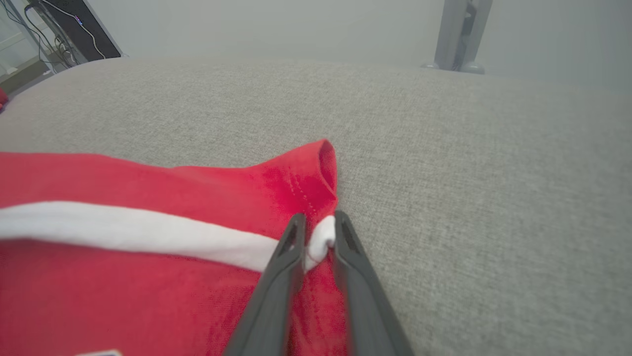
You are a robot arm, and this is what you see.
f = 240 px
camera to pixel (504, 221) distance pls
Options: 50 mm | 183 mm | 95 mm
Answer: 95 mm
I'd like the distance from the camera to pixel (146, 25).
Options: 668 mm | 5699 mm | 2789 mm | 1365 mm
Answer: 668 mm
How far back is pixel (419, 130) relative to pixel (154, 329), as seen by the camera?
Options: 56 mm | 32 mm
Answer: 56 mm
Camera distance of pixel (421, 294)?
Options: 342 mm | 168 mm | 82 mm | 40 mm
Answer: 82 mm
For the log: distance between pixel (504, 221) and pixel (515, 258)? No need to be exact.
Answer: 16 mm
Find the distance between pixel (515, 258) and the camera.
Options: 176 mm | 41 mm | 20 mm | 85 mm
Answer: 85 mm
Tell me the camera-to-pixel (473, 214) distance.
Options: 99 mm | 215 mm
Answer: 99 mm
